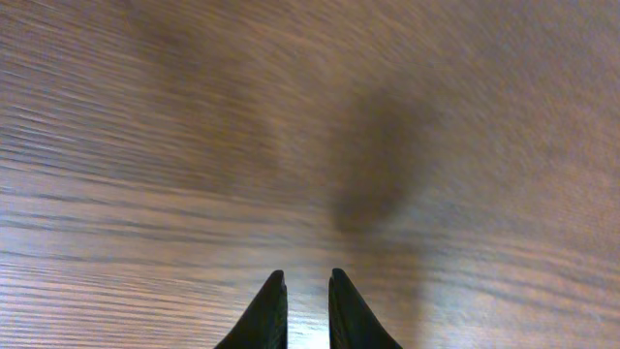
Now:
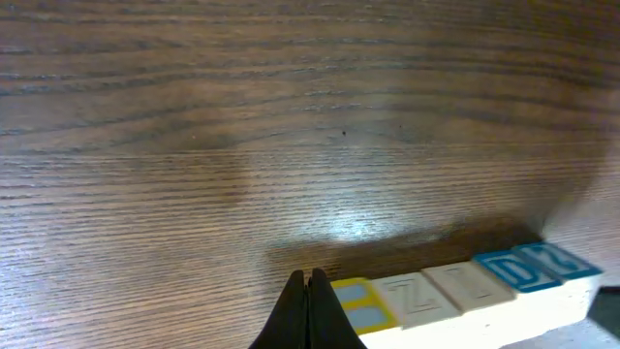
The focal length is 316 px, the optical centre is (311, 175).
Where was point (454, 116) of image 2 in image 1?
[477, 291]
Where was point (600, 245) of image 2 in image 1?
out of view
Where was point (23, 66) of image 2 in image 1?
[206, 224]
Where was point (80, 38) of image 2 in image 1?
[246, 211]
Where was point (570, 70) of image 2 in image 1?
[566, 266]
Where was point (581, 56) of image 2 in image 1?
[575, 258]
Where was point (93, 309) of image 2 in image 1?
out of view
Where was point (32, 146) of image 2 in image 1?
[188, 275]
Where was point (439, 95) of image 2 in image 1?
[468, 274]
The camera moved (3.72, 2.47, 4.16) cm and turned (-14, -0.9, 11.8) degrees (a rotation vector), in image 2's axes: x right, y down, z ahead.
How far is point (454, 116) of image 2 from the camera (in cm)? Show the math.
Same point in image 1: (477, 291)
Lens distortion: small
With the camera's turn undone = (477, 291) rotated by (14, 0.9, -11.8) degrees = (488, 175)
Disparity in y = 175 - 116 = 59 px
Pixels from centre = 175 - 175 = 0 px
Depth = (focal length * move down - pixels from centre * move ahead) / disparity = (316 * 2.47 - 0 * 4.16) / 59 = (780.52 - 0) / 59 = 780.52 / 59 = 13.2 cm
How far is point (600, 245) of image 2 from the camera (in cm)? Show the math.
Same point in image 1: out of view, so can't triangulate
Depth ≈ 20.0 cm
